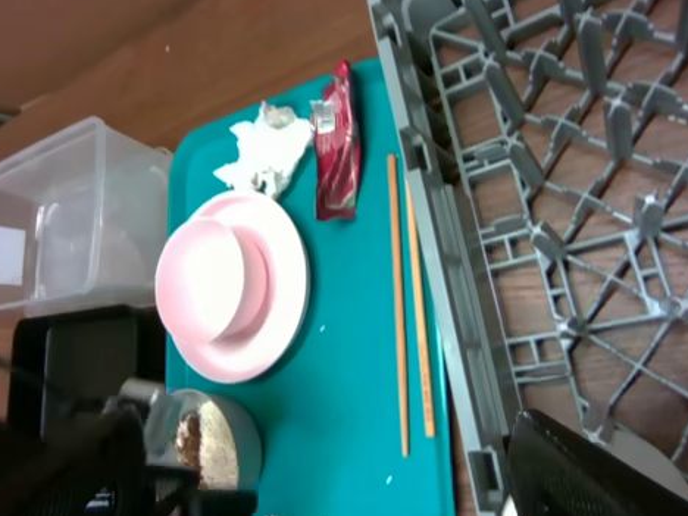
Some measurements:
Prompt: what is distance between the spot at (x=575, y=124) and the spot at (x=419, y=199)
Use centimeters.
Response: My estimate is 13.8 centimeters.

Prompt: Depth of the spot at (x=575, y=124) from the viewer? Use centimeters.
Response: Around 33.3 centimeters.

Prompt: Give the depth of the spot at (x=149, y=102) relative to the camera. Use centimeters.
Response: Around 61.1 centimeters.

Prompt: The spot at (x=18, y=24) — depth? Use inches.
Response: The spot at (x=18, y=24) sits about 24.7 inches away.

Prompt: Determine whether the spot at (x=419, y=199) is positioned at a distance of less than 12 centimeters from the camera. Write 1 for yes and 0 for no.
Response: 0

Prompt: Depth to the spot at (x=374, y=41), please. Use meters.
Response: Roughly 0.442 meters from the viewpoint.

